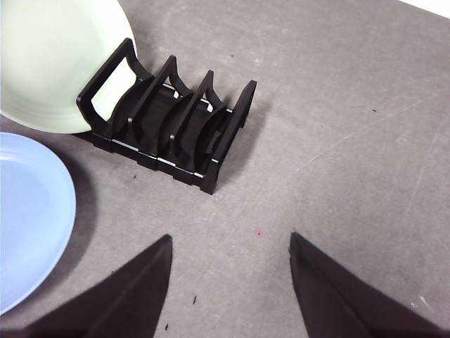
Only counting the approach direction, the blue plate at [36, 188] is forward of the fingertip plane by 212 millimeters.
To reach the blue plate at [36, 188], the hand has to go left.
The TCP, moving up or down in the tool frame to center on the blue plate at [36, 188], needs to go 74 millimeters down.
